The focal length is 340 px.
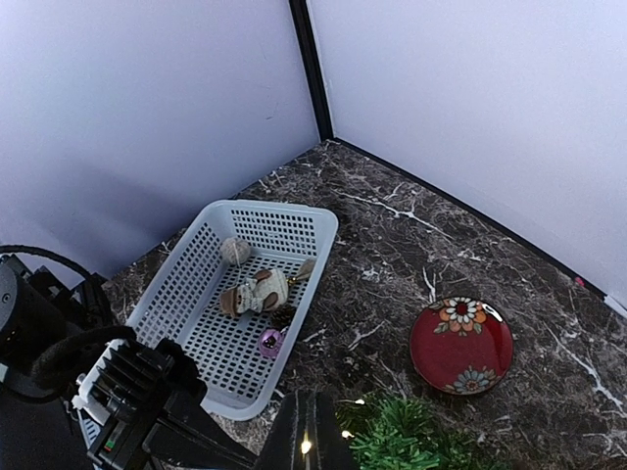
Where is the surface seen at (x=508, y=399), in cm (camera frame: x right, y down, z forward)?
(28.2, 22.5, 36.7)

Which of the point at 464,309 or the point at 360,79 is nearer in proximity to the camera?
the point at 464,309

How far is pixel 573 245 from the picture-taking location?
0.46 meters

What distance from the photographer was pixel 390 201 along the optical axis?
0.68 meters

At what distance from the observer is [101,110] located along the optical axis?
21.72 inches

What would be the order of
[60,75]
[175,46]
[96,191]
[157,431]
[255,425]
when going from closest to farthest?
[157,431] → [255,425] → [60,75] → [175,46] → [96,191]

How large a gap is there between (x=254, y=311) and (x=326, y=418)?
492mm

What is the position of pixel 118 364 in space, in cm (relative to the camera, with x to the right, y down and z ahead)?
(-7.8, 5.4, 11.9)

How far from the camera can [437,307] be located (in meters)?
0.48

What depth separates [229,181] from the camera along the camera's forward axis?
837 mm

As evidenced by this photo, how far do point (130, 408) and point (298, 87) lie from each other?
842 mm

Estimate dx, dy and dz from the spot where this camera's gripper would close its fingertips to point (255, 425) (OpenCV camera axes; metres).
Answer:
(-0.071, 0.218, 0.330)

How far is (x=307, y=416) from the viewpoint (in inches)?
3.10

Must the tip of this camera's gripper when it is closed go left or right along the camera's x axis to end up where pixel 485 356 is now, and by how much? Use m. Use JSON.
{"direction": "right", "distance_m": 0.258}

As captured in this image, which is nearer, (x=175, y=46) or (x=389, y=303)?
(x=389, y=303)

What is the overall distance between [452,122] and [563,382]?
48.3 centimetres

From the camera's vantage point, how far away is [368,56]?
2.080 ft

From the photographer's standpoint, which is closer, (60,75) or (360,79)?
(60,75)

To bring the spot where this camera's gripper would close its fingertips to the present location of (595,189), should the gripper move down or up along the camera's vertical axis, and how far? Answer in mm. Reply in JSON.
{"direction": "up", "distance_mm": 123}

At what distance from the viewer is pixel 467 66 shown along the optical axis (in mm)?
464

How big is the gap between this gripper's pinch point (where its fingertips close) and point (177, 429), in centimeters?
12.4

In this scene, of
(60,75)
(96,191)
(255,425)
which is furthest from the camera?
(96,191)

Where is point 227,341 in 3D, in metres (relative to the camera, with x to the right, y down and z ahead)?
(-0.125, 0.172, 0.521)

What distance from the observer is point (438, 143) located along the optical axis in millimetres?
624

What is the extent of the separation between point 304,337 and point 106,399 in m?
0.41

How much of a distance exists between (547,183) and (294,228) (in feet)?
1.47

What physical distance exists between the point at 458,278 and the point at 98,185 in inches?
28.74
